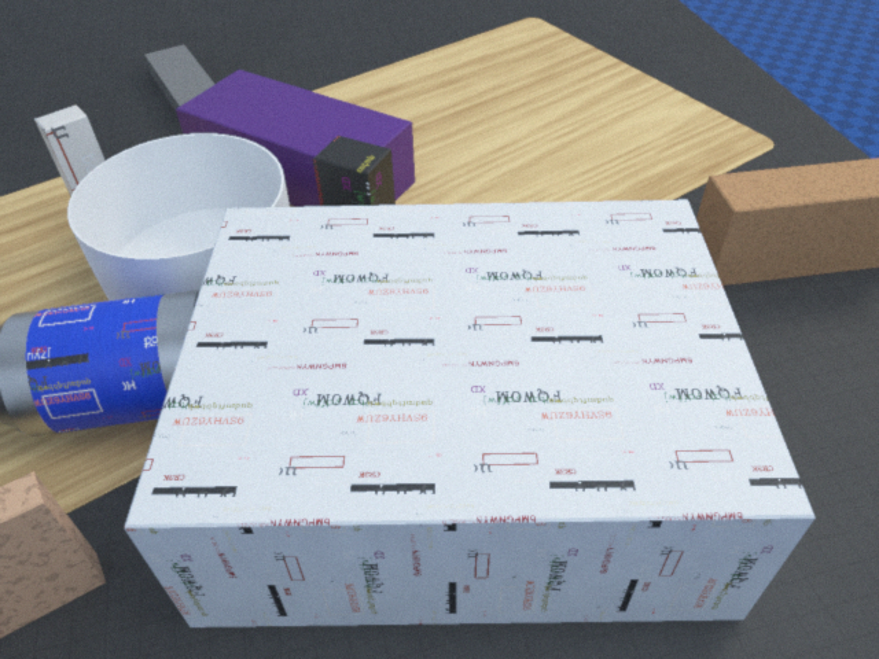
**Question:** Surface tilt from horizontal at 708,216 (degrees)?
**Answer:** 90

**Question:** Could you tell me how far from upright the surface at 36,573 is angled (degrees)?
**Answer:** 0

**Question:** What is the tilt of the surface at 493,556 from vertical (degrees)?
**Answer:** 0

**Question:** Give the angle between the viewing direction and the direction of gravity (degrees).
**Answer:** 44

